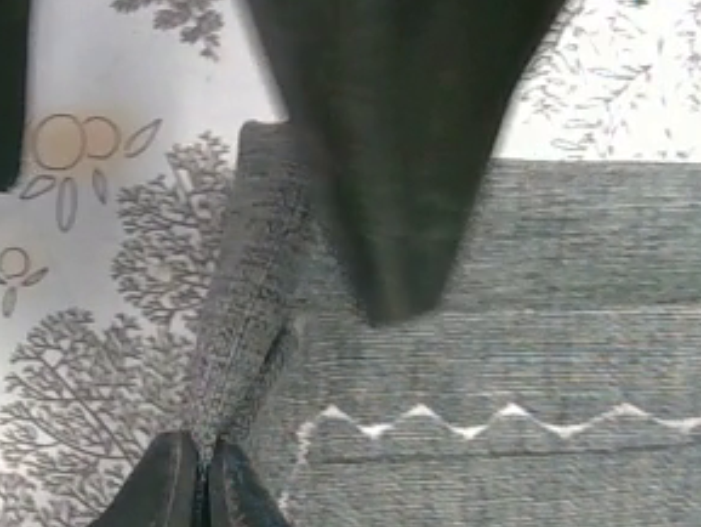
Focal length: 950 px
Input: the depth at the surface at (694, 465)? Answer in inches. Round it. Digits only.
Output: 7
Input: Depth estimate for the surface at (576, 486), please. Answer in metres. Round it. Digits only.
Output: 0.18
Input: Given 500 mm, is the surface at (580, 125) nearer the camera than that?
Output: yes
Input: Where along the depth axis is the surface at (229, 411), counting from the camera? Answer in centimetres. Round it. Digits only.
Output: 17
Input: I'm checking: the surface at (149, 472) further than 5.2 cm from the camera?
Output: yes
